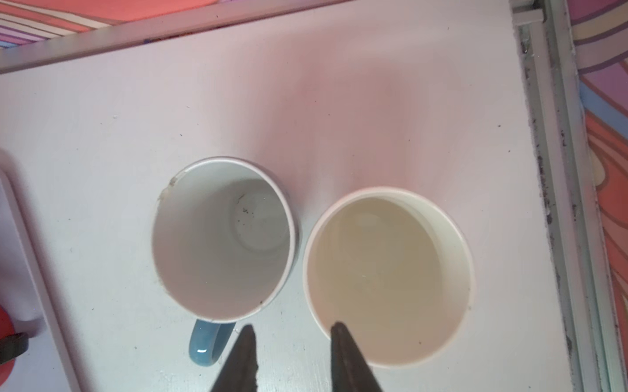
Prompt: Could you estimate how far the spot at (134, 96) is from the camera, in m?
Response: 0.26

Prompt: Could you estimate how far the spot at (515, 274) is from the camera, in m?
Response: 0.24

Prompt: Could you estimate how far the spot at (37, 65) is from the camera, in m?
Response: 0.29

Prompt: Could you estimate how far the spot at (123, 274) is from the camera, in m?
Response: 0.27

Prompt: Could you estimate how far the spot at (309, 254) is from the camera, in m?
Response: 0.15

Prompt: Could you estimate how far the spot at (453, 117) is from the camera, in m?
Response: 0.25

